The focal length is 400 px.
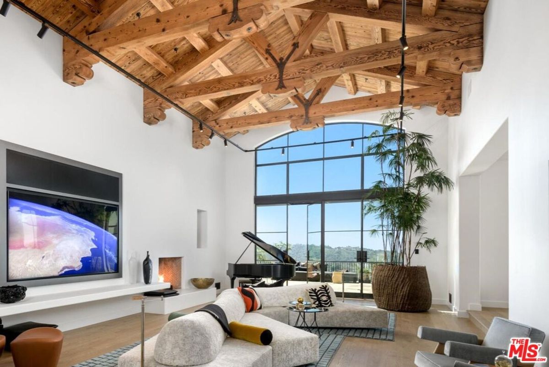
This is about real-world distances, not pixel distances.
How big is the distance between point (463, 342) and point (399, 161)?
5123 mm

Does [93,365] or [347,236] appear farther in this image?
[347,236]

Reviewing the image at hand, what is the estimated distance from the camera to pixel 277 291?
254 inches

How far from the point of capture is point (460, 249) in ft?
23.8

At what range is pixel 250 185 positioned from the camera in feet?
37.5

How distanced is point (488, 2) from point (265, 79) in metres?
3.64

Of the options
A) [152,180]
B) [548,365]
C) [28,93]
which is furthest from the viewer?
[152,180]

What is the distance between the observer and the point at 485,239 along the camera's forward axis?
25.9 ft

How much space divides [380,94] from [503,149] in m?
3.47

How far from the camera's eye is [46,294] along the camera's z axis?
562cm

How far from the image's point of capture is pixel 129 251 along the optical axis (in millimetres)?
7348

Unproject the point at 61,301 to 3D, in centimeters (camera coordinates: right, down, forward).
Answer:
(-278, 155, 521)

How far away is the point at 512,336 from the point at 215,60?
684 centimetres

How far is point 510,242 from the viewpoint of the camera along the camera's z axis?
386 cm

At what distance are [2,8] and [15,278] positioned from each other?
11.1 feet

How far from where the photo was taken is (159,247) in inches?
326

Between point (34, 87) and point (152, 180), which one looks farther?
point (152, 180)

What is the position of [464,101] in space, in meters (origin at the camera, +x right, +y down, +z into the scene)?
(3.44, -1.49, 7.23)

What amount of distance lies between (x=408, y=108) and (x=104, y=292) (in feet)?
25.9

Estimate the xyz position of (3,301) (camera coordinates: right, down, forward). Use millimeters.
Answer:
(-3150, 1377, 4641)

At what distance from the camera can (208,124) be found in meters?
9.79

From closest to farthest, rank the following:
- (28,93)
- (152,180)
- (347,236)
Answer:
(28,93)
(152,180)
(347,236)

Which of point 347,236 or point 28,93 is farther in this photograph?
point 347,236
